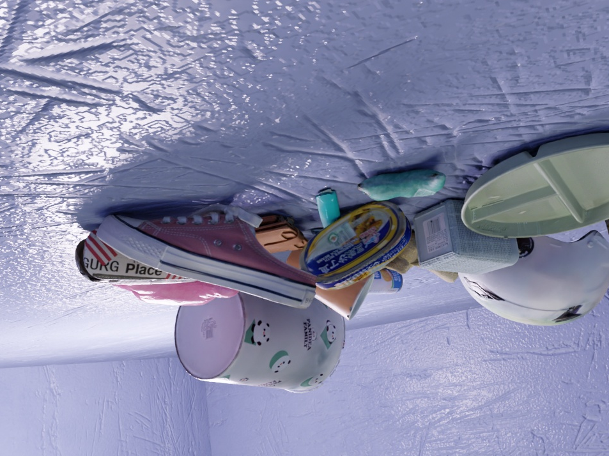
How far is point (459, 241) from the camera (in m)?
0.755
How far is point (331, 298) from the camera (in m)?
0.837
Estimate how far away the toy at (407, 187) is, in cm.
63.0
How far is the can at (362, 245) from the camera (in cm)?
73.9
